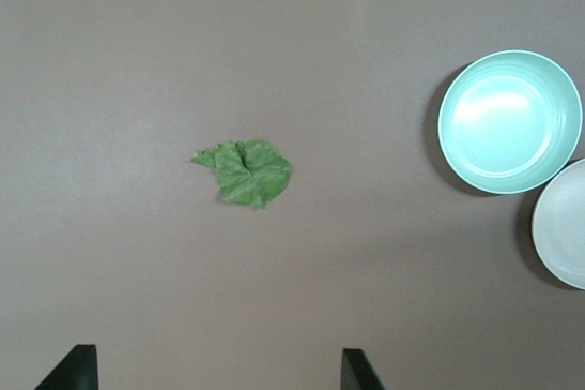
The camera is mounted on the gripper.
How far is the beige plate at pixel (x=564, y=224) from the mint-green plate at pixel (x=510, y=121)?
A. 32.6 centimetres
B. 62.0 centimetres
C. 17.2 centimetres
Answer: C
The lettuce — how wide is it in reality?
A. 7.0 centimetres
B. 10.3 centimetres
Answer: B
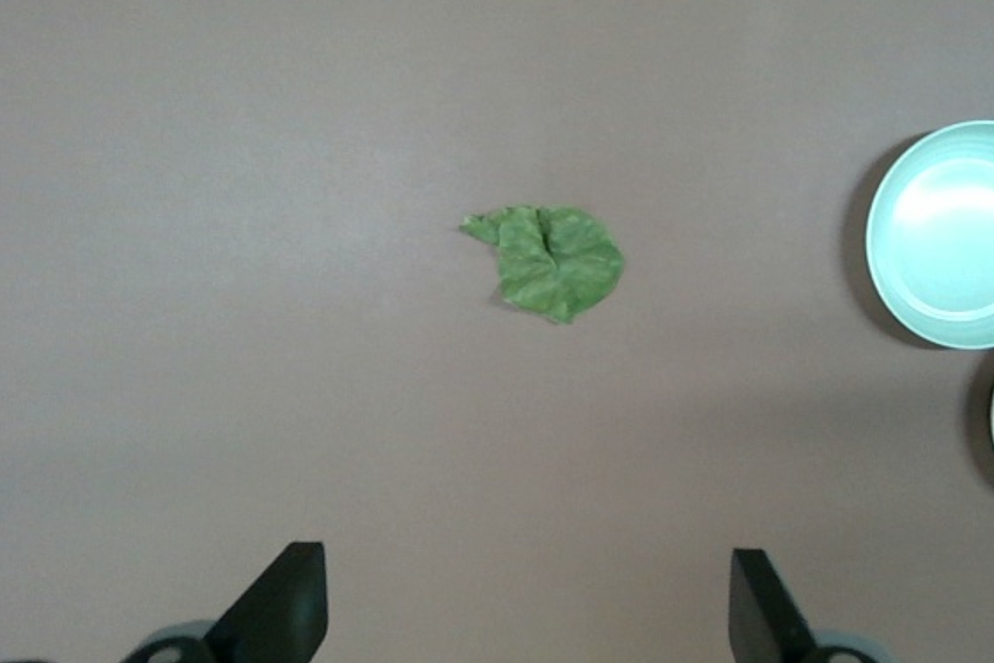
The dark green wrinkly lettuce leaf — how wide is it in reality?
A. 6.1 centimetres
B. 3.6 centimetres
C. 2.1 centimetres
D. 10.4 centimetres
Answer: D
